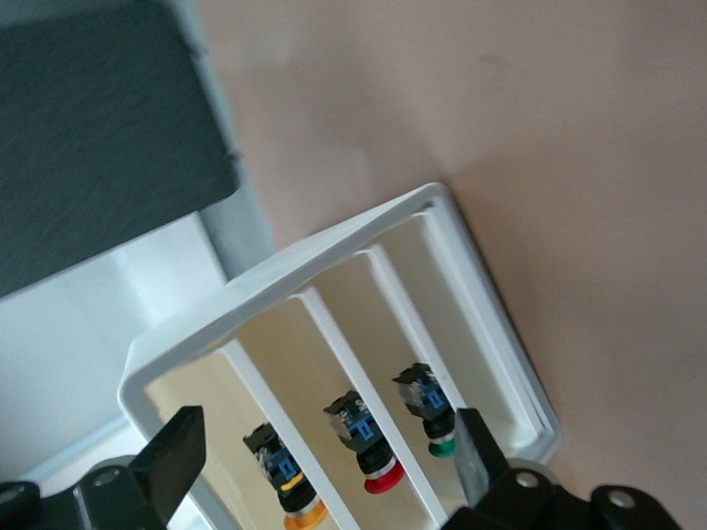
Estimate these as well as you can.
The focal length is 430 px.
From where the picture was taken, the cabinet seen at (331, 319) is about 32.2 centimetres away.
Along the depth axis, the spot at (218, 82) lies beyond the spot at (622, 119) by 41.0 centimetres.
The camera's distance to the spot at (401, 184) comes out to 43.0 centimetres.
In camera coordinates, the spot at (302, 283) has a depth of 31.1 centimetres.
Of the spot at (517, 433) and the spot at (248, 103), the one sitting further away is the spot at (248, 103).
